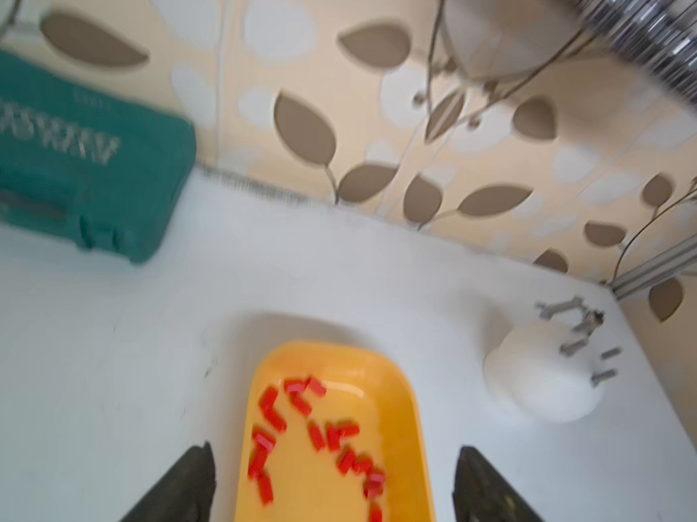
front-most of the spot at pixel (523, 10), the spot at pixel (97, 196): The spot at pixel (97, 196)
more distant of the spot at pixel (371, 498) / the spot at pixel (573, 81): The spot at pixel (573, 81)
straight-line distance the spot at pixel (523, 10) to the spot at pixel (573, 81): 12.0 cm
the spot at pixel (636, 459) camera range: 50.4 cm
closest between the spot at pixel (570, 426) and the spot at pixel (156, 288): The spot at pixel (156, 288)
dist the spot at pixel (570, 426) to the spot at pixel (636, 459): 12.1 cm
